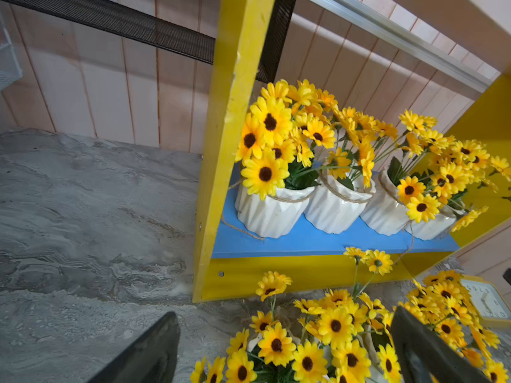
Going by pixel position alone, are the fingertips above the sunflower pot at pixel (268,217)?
no

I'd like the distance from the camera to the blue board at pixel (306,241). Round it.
30 cm

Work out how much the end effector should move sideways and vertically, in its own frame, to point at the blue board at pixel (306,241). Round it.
3 cm to the right; 10 cm down

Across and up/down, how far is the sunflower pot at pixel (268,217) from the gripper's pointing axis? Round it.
2 cm to the left; 5 cm down

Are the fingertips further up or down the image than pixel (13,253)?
down

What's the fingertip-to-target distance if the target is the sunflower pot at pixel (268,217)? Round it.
16 cm

